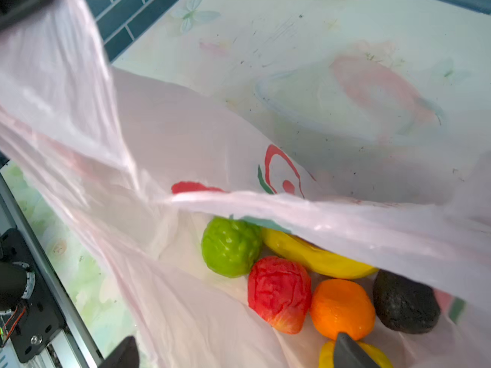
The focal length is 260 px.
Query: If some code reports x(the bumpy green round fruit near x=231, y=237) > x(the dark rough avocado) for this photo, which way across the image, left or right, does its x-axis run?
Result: left
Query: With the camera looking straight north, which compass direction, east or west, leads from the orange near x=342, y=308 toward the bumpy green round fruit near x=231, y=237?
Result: west
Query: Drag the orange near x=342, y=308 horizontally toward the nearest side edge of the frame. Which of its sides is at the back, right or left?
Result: left
